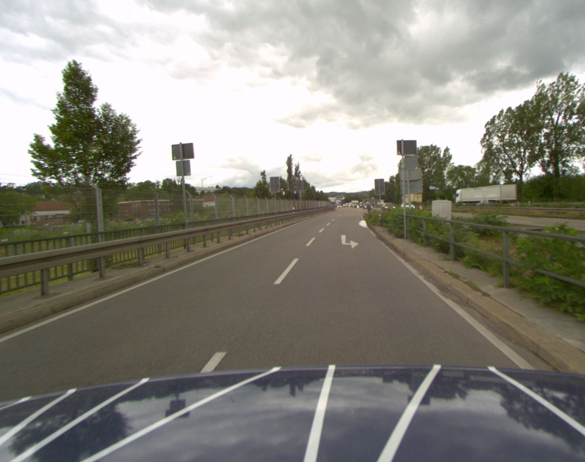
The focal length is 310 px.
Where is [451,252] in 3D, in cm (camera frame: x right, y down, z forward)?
(382, 53, 703)

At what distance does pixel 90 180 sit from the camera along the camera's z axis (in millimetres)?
9684

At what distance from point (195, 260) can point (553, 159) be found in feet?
216

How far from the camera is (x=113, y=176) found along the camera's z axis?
372 inches

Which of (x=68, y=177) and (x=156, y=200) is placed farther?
(x=156, y=200)

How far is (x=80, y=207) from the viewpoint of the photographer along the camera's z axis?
9184mm

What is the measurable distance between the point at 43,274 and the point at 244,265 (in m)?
4.59

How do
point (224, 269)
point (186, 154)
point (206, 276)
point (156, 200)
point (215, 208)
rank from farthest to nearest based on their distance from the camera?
point (215, 208)
point (186, 154)
point (156, 200)
point (224, 269)
point (206, 276)

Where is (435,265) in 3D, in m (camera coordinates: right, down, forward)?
(3.73, 0.90, 7.67)

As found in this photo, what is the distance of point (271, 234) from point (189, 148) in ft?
28.3

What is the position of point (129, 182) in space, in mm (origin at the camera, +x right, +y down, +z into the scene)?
(-4836, -1503, 10106)

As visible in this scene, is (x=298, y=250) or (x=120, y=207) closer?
(x=120, y=207)

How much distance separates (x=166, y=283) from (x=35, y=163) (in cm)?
473

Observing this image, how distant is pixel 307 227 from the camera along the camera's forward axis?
2398 centimetres

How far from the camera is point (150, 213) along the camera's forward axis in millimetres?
10884

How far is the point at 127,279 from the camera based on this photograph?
8052mm

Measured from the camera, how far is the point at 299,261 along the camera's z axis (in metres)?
9.90

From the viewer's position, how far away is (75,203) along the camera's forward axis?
8075 millimetres

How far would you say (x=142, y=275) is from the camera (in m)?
8.49

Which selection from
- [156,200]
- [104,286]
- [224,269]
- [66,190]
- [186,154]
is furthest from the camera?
[186,154]

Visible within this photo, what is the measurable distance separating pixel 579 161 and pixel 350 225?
1911 inches

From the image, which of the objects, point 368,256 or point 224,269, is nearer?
point 224,269

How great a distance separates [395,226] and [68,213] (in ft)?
38.7
